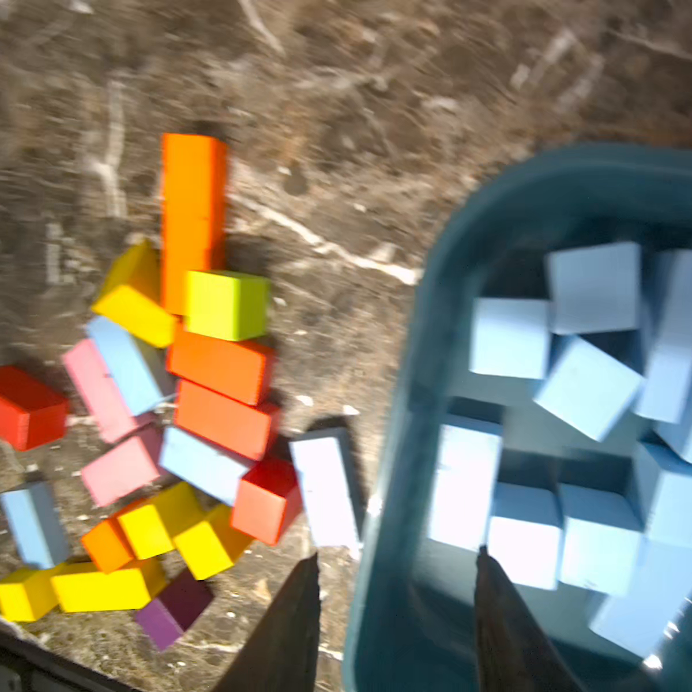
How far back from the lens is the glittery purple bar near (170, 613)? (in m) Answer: 0.249
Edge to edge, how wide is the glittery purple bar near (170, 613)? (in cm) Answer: 2.8
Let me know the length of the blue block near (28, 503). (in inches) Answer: 2.4
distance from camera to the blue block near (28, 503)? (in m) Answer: 0.284
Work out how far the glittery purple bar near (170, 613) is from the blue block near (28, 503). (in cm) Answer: 14.0
